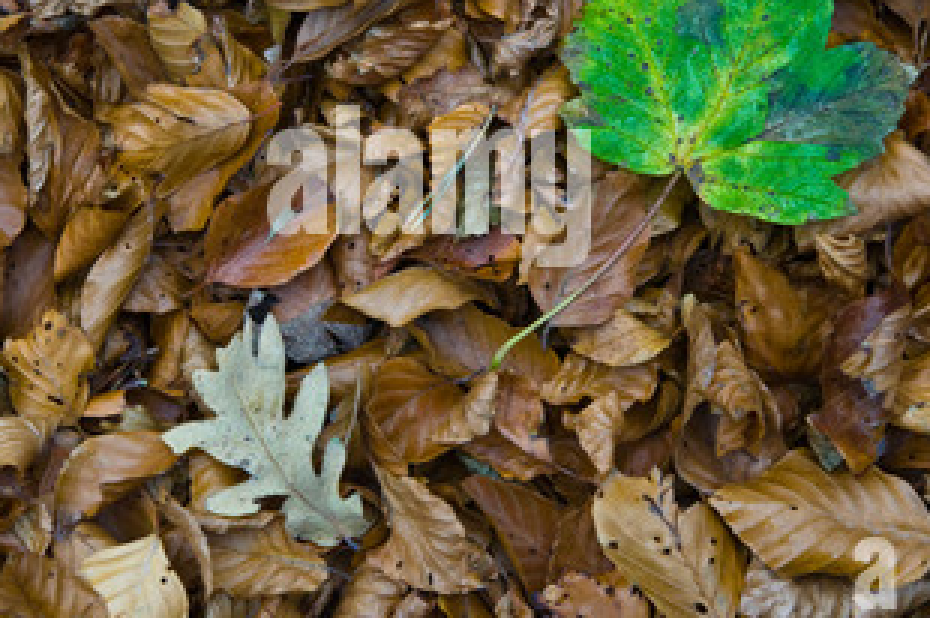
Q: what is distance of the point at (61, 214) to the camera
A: 54.1 cm
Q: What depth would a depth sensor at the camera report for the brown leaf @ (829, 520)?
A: 51.0 cm
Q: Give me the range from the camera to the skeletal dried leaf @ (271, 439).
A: 52.4 cm
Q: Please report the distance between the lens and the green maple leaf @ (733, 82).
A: 52.0 cm
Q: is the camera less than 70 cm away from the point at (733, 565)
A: Yes
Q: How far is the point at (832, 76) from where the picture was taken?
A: 51.4 cm
